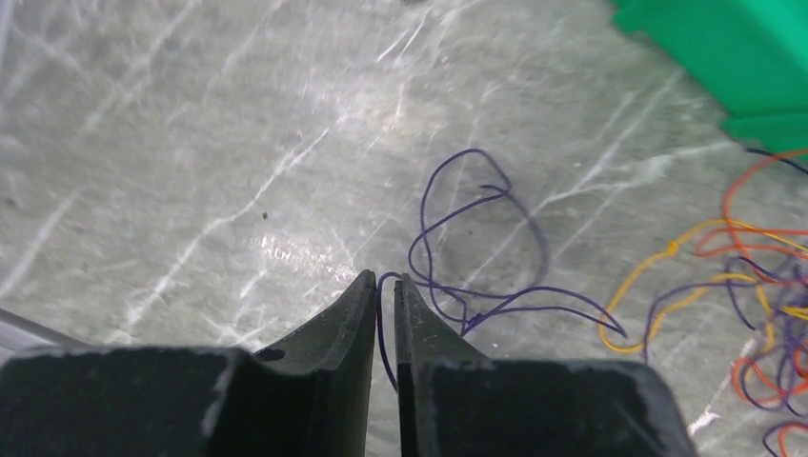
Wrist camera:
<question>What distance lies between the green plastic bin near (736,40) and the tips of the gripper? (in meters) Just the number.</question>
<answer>0.191</answer>
